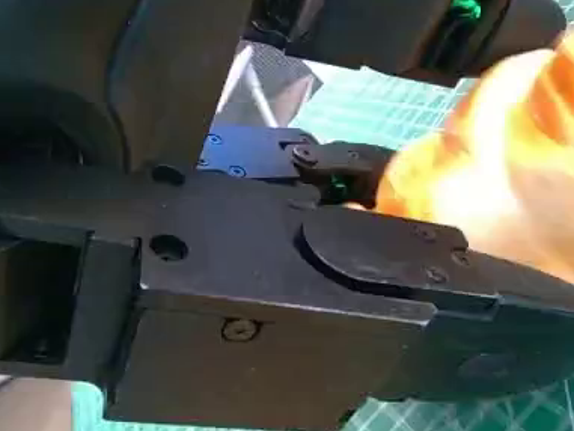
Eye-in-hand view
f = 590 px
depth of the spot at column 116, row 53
64mm.
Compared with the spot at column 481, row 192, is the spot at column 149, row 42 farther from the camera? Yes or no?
no
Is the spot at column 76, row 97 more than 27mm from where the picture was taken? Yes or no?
yes
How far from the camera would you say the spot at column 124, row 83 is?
Maybe 66mm.
